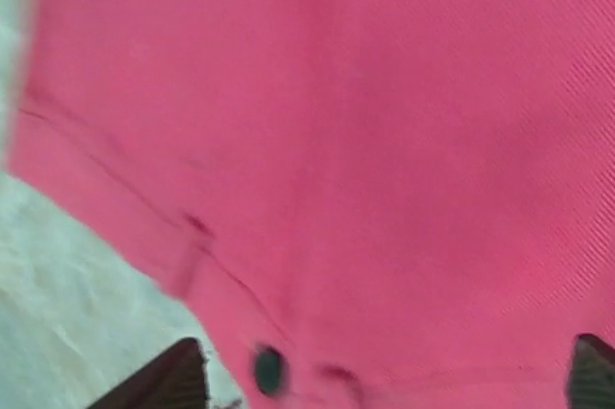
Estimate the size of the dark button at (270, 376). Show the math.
True size ≈ 2.3 cm
Opposite edges: (270, 346), (270, 396)
Size in pixels = 396 - 346 = 50 px
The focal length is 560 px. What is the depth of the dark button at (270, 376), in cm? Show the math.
Depth = focal length * true size / size in pixels = 560 * 2.3 / 50 = 25.8 cm
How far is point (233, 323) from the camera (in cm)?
25.8
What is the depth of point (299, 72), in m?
0.203
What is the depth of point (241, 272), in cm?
24.7
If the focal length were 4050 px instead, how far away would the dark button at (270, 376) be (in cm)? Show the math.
Depth = focal length * true size / size in pixels = 4050 * 2.3 / 50 = 186.3 cm
